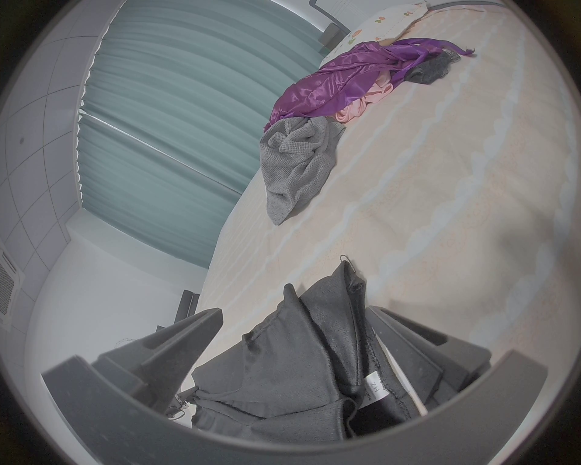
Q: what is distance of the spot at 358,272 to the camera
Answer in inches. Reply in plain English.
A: Its depth is about 5.3 in.
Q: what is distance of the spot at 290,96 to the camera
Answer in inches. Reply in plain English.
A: Its depth is about 10.8 in.
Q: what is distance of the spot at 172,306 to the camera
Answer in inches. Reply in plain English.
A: Its depth is about 75.6 in.
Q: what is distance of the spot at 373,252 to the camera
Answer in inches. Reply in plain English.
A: Its depth is about 5.1 in.
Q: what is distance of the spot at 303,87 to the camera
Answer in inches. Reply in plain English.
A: Its depth is about 10.4 in.
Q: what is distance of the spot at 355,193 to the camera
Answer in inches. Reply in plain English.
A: Its depth is about 7.0 in.
